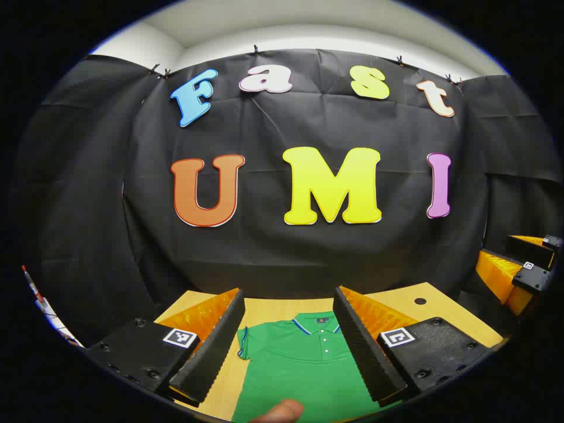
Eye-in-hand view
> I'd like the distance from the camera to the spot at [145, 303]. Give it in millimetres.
It's roughly 569 mm from the lens.
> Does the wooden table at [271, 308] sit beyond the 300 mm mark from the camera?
Yes.
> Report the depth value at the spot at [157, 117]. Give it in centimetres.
58.2 cm from the camera.
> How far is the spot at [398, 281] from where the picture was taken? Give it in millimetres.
573 mm, roughly.
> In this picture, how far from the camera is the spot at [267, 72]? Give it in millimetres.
The camera is 560 mm from the spot at [267, 72].
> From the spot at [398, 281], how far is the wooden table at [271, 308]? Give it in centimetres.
Straight line: 48.4 cm.
